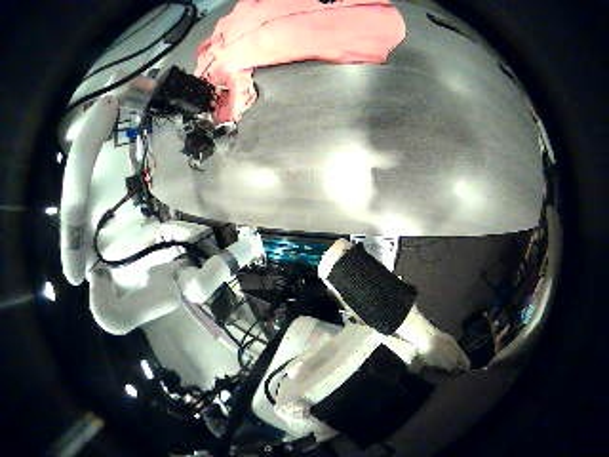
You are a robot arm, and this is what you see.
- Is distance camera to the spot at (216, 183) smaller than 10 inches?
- No
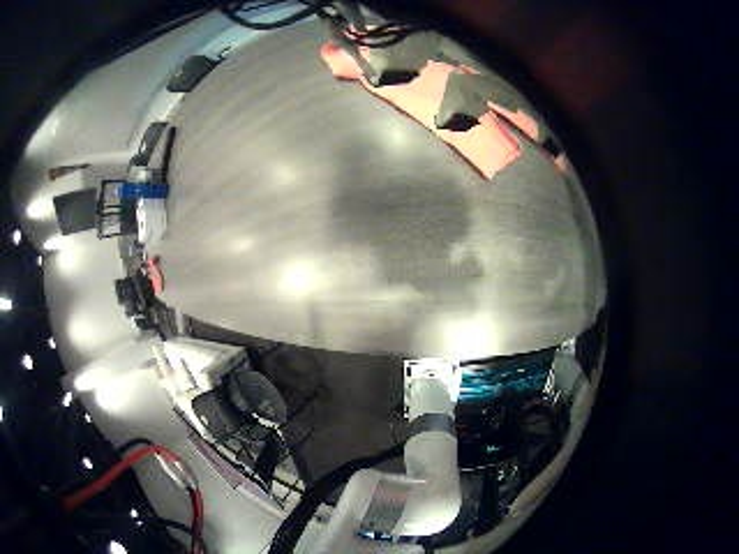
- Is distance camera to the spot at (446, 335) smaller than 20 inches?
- Yes
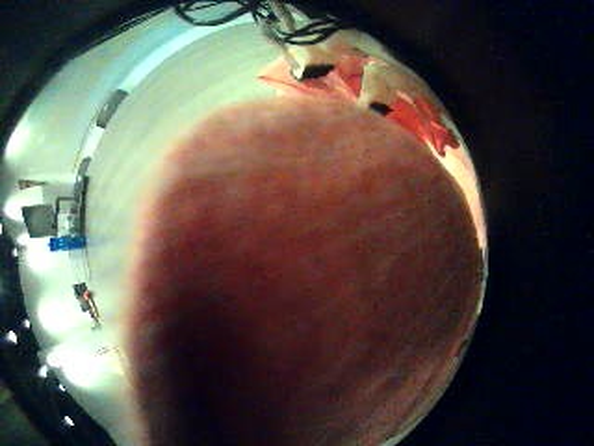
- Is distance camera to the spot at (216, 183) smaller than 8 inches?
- Yes
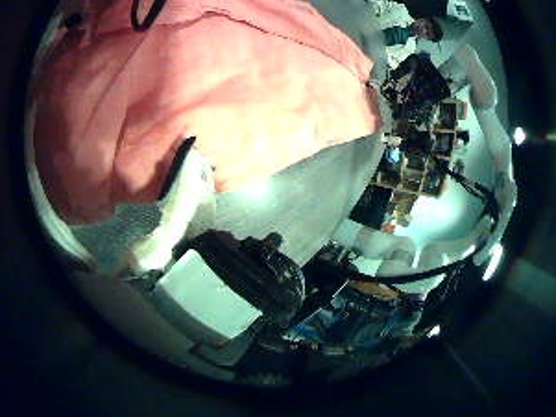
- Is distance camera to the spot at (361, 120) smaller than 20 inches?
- Yes
